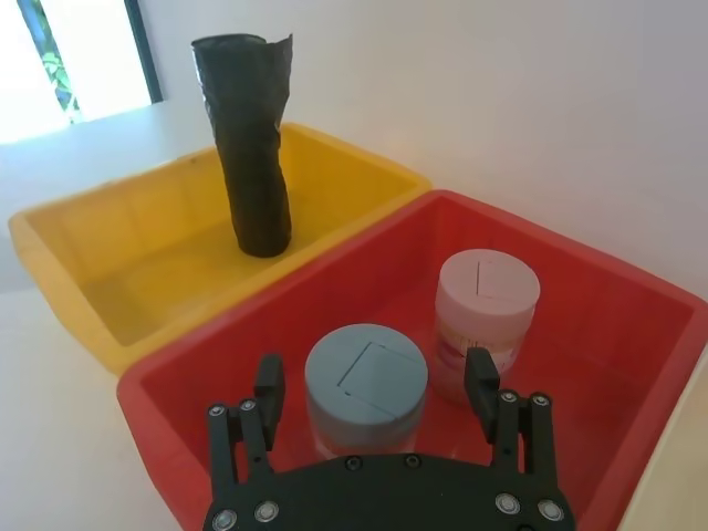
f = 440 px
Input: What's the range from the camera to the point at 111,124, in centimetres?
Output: That's 57.0 centimetres.
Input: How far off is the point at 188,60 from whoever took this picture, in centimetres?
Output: I'd estimate 61.6 centimetres.
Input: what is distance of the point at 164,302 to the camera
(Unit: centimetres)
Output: 31.8 centimetres or so.
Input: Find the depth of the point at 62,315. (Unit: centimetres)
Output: Looks like 22.0 centimetres.
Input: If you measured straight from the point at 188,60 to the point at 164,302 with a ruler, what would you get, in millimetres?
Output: Around 449 millimetres, point to point.
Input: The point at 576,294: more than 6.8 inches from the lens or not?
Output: Yep
